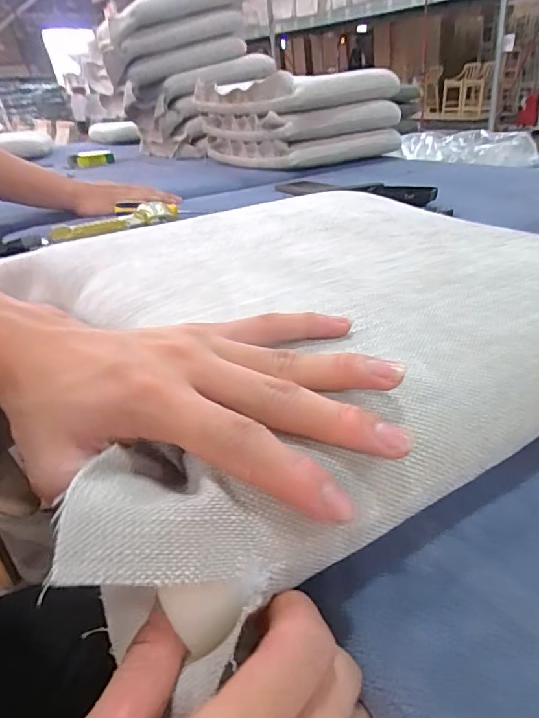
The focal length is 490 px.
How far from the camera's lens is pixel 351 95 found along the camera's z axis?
1239mm

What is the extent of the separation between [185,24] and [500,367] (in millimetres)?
1755

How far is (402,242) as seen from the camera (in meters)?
0.410

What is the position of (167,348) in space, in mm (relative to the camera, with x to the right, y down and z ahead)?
(-42, -3, 219)

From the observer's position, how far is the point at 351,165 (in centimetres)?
129.5

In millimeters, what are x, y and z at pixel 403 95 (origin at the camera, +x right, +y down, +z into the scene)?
(663, -1266, 2454)

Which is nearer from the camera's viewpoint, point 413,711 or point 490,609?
point 413,711

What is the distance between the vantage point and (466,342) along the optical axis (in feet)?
0.819

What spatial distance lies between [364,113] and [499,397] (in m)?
1.236

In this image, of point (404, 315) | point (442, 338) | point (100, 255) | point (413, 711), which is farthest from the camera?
point (100, 255)

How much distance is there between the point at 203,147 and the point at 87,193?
0.836m

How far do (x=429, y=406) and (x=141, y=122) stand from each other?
203.1cm

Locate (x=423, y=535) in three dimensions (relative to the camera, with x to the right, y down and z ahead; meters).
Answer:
(0.072, 0.083, 0.216)

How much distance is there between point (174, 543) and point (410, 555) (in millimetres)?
106

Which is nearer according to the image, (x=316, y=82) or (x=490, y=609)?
(x=490, y=609)

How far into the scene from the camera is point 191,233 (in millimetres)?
482

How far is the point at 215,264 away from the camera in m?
0.411

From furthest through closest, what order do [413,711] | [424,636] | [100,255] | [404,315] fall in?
[100,255] → [404,315] → [424,636] → [413,711]

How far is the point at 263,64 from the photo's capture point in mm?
1686

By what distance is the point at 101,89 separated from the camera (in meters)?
1.944

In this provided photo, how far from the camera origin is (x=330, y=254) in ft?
1.317

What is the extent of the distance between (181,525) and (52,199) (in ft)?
2.958

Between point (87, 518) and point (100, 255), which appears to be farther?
point (100, 255)
